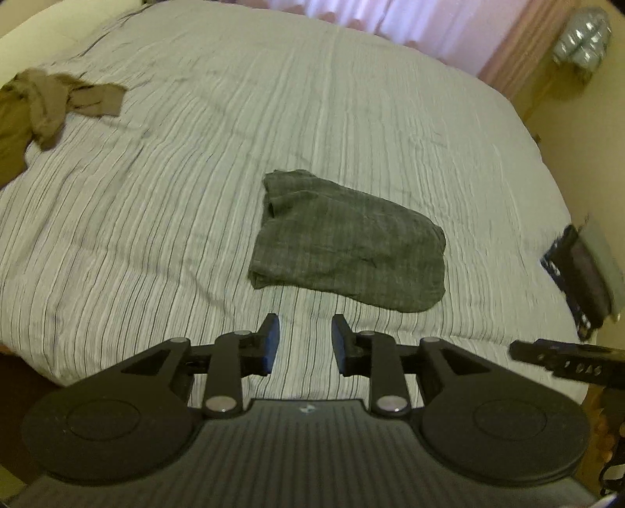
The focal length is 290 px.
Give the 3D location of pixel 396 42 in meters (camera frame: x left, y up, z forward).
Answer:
(-0.561, 1.292, 1.418)

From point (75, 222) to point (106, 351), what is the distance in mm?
226

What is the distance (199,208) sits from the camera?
461 mm

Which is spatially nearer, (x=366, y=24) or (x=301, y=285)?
(x=301, y=285)

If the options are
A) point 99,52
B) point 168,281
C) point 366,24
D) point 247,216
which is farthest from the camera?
point 366,24

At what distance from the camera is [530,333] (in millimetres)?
528

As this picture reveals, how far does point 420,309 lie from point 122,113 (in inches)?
29.34

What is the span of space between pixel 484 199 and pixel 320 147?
1.597 feet

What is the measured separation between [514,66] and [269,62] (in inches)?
67.25

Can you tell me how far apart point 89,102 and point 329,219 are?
1.973 ft

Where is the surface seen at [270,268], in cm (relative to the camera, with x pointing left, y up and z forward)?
(5.6, -2.9, 43.6)

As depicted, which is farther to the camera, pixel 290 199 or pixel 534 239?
pixel 534 239

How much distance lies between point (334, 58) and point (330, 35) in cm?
26.2

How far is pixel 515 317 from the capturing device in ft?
1.767

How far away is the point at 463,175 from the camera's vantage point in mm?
726

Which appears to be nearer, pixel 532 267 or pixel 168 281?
pixel 168 281

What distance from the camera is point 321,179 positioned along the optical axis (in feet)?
1.853

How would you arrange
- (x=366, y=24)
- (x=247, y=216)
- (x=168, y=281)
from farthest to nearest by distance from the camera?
(x=366, y=24), (x=247, y=216), (x=168, y=281)

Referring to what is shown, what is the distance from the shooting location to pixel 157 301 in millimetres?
378

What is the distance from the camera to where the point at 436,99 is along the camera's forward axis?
2.997 feet

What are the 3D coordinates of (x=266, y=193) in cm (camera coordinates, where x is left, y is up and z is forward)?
(7.3, 10.1, 51.9)

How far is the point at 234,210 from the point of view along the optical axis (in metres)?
0.485

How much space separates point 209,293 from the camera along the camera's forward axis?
407mm
